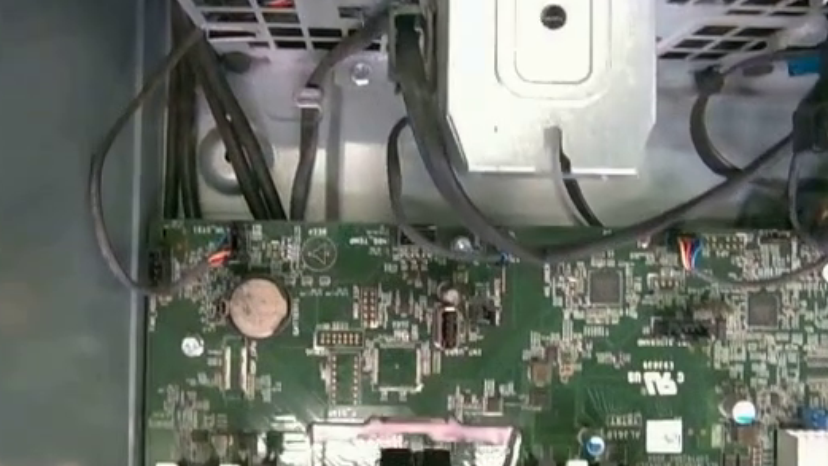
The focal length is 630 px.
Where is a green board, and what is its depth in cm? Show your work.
Location: (614, 349)
Edge pixels: (144, 389), (801, 425)
Span in the image = √((801 − 144)² + (425 − 389)²) = 658 px
True span ≈ 23.6 cm
Depth = focal length × true span ÷ span in the image = 630 × 23.6 ÷ 658 = 22.6 cm
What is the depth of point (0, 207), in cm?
13.1
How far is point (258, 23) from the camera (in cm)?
20.2
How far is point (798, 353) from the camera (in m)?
0.226
